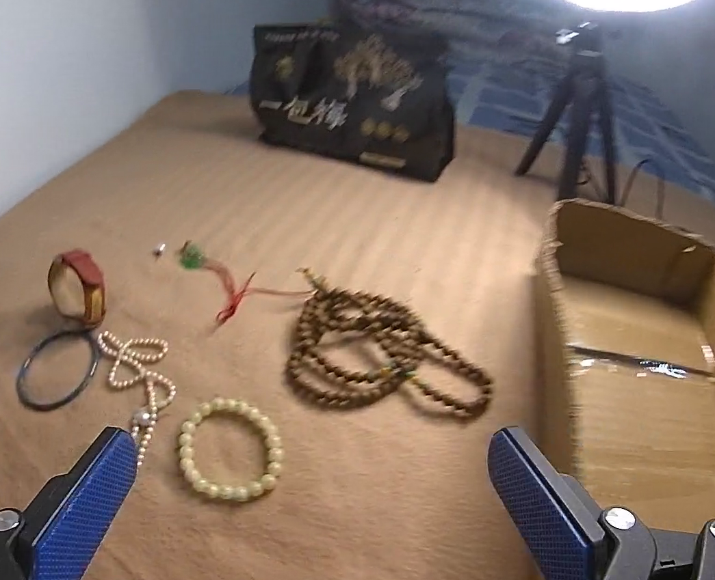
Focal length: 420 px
* **the surface at (197, 559) / the surface at (455, 168) distance:** 17 in.
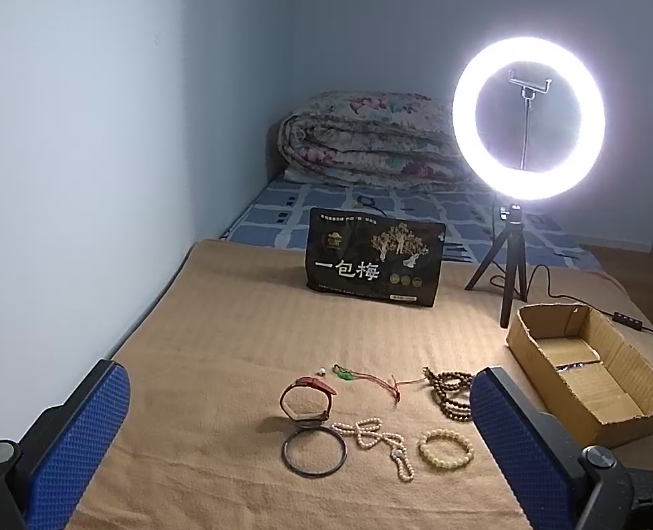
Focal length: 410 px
* **the surface at (66, 173) / the surface at (356, 283) distance:** 20 in.
